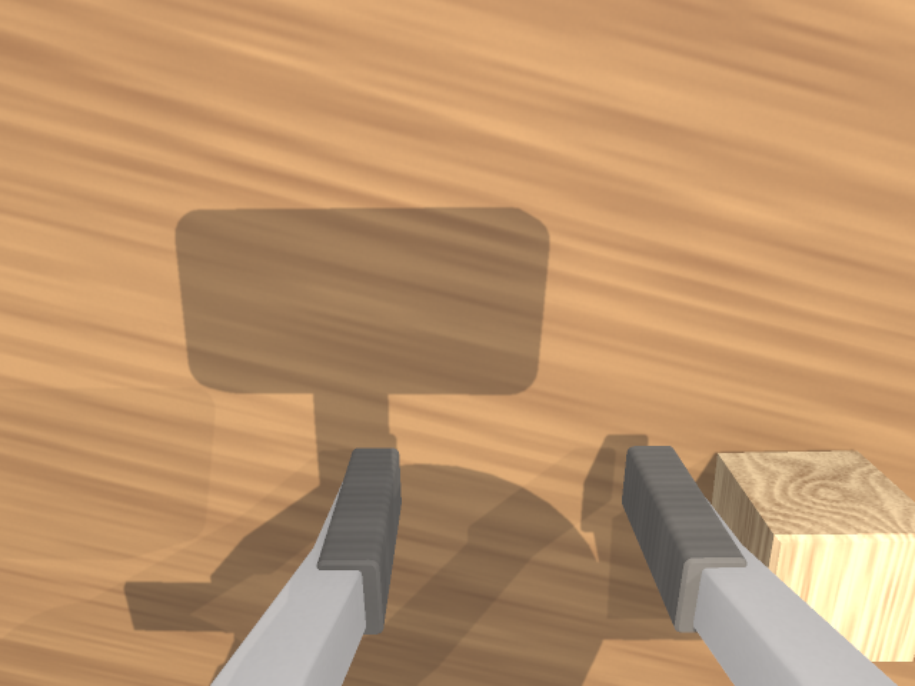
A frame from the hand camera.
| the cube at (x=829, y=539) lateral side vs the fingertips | right |
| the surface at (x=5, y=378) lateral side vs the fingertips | left |
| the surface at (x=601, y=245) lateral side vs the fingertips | right |
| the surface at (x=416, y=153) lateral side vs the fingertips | left |
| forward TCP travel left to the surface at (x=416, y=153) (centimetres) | 1.3 |
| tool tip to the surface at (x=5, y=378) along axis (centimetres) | 1.7 |
